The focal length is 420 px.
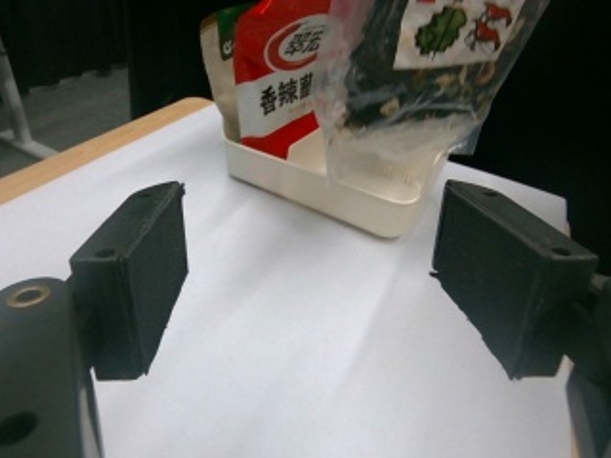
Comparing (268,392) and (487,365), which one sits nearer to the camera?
(268,392)

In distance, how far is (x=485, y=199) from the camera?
9.9 centimetres

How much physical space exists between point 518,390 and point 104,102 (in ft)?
7.545

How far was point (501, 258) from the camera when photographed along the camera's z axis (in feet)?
0.289

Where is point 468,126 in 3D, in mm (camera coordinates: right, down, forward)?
(130, -82, 339)

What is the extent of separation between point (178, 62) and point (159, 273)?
1358 millimetres

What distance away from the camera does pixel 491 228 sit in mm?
91

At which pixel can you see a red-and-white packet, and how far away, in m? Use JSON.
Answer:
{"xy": [285, 73], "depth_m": 0.415}

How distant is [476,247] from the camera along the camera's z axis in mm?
97

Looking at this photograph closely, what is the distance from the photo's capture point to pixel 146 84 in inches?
52.68

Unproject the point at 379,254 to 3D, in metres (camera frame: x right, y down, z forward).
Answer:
(0.070, 0.025, 0.402)

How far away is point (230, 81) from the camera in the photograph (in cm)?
41.0

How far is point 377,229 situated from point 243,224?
0.132 metres

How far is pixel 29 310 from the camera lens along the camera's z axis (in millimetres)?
65

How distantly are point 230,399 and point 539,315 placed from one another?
22.7cm

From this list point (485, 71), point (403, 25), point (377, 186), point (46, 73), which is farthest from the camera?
point (46, 73)

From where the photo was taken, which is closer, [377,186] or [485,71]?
[485,71]

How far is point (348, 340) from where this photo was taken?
1.038ft
